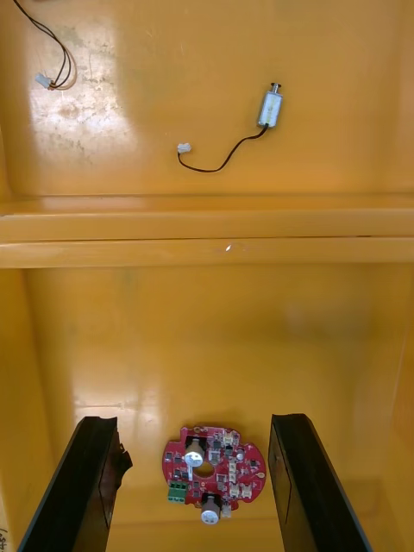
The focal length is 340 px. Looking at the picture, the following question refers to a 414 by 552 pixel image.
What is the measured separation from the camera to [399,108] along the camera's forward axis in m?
0.229

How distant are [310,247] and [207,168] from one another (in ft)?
0.307

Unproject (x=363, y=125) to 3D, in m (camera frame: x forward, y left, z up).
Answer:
(0.232, -0.114, 0.098)

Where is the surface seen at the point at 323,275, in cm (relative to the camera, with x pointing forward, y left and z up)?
(25.8, -9.6, -0.6)

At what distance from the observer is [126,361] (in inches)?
10.74

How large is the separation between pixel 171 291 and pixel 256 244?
94mm

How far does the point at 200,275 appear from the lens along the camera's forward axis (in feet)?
0.838

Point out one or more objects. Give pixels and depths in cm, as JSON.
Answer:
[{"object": "board", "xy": [213, 472], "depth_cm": 29.5}]

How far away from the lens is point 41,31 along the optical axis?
0.689 feet

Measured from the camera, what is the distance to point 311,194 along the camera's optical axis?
0.796ft

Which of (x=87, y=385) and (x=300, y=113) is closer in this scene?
(x=300, y=113)

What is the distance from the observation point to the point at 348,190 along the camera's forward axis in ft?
0.797

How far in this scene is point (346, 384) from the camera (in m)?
0.285

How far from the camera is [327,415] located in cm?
29.3

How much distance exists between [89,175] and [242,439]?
252 mm

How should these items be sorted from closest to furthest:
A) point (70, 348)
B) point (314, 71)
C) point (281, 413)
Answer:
point (314, 71) < point (70, 348) < point (281, 413)

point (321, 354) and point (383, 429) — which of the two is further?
point (383, 429)

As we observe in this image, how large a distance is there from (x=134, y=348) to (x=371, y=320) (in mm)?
190
